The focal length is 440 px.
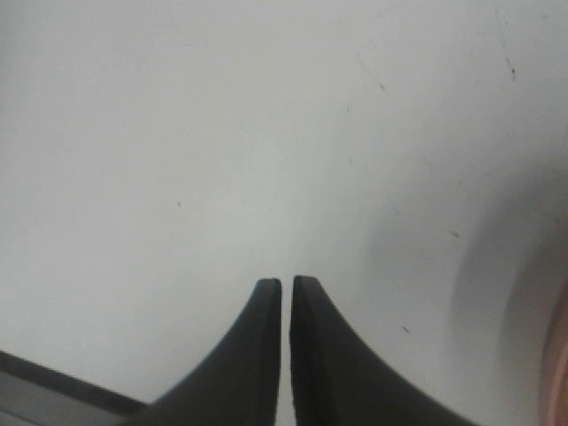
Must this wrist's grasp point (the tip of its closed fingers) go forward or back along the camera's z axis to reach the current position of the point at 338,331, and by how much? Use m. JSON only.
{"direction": "back", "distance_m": 0.032}

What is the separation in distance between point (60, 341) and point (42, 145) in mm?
113

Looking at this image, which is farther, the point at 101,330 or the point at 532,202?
the point at 101,330

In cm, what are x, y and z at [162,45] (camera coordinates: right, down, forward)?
(-6.5, -8.1, 24.1)

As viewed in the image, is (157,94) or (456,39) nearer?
(456,39)

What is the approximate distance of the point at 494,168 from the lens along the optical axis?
213 mm

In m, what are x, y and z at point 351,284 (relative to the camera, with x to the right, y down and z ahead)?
(0.034, 0.046, 0.228)

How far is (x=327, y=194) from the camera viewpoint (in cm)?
22.8

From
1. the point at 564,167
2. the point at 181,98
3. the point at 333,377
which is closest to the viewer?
the point at 333,377

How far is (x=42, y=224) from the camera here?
25.8cm

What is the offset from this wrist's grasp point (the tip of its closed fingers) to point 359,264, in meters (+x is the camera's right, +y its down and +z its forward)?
(0.039, 0.004, 0.106)

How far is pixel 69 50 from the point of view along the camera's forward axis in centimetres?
25.1

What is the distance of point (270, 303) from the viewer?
100mm

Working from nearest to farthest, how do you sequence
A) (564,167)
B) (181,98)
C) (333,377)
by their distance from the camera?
1. (333,377)
2. (564,167)
3. (181,98)

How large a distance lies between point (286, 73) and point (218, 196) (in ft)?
0.242

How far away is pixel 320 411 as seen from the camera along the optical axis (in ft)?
0.213

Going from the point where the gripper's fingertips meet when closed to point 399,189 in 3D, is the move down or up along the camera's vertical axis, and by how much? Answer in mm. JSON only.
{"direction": "up", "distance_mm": 34}

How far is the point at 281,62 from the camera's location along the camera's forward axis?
230 mm

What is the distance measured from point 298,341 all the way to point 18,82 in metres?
0.243

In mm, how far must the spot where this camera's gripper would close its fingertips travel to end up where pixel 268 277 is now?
116

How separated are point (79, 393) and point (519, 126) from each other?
276 millimetres

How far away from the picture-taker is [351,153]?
22.5 centimetres

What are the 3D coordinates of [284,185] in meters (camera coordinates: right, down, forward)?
(0.000, -0.005, 0.232)

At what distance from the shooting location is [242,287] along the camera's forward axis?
238 millimetres

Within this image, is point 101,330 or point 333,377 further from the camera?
point 101,330

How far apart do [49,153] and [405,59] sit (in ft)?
0.661

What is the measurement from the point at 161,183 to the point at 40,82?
0.093 m
